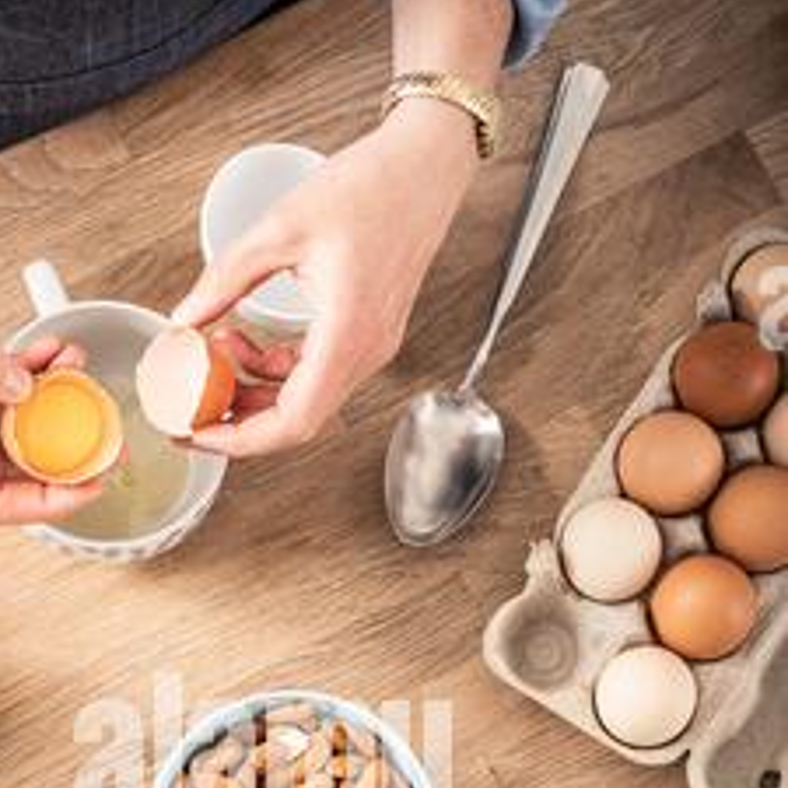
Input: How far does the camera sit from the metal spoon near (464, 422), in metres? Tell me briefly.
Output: Looking through the camera, the metal spoon near (464, 422) is about 1.255 m away.
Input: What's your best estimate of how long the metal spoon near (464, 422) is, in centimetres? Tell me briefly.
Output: Judging from the image, the metal spoon near (464, 422) is about 21.7 cm long.
